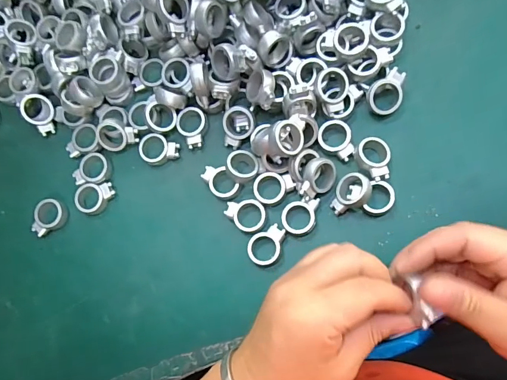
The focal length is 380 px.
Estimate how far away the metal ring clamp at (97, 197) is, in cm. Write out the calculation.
Endpoints: (74, 196), (114, 196)
True size ≈ 3.5 cm
Apparent size = 114 - 74 = 40 px
Distance from the camera = focal length × true size / apparent size = 380 × 3.5 / 40 = 33.2 cm
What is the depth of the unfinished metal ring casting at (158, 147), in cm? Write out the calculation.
Endpoints: (137, 148), (179, 148)
True size ≈ 3.5 cm
Apparent size = 179 - 137 = 42 px
Distance from the camera = focal length × true size / apparent size = 380 × 3.5 / 42 = 31.7 cm
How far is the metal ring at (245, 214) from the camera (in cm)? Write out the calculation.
Endpoints: (224, 213), (266, 213)
True size ≈ 3.4 cm
Apparent size = 266 - 224 = 42 px
Distance from the camera = focal length × true size / apparent size = 380 × 3.4 / 42 = 30.8 cm
